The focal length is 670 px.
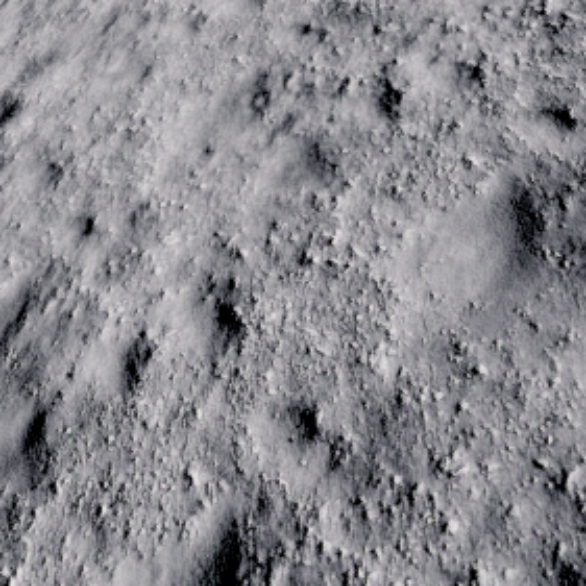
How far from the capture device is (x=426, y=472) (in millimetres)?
5542

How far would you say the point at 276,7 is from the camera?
9.80 m

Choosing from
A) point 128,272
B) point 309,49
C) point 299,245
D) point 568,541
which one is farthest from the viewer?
point 309,49

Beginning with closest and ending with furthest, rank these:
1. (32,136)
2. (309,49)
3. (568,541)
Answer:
(568,541) → (309,49) → (32,136)

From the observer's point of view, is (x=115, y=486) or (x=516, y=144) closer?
(x=115, y=486)

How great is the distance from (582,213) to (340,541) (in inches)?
140

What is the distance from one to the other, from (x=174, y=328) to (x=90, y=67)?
18.5ft

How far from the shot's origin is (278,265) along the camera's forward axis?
7.17 metres

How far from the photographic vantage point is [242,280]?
7.23m

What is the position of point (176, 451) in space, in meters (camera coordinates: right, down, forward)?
(-1.04, 1.35, 6.44)

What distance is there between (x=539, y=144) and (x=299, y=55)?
149 inches

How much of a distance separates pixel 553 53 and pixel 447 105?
56.0 inches

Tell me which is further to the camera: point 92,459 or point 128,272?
point 128,272

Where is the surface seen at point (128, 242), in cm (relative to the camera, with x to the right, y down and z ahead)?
(-198, -65, 815)

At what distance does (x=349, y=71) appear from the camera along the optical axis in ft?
27.7

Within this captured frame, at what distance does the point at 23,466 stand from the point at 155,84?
550 centimetres

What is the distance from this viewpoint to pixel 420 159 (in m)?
7.25

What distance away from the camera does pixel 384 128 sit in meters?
7.69

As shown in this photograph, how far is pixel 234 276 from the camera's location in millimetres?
7304

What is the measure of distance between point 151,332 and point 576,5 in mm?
6412

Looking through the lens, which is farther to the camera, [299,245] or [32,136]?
[32,136]

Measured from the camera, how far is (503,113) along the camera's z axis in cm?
720

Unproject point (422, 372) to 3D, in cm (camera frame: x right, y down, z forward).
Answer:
(113, 64, 601)
